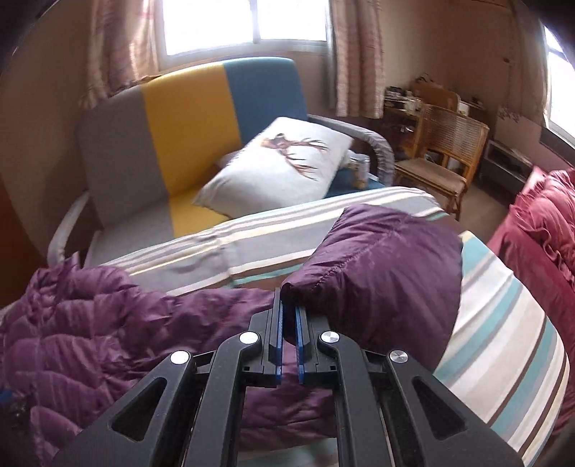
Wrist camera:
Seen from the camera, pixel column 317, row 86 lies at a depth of 117.5 centimeters.
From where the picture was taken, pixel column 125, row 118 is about 63.6 centimeters away.
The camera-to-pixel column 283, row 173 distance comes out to 58.3 centimeters.
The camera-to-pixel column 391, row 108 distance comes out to 118.2 centimeters.
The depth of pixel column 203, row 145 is 84.5 centimeters.
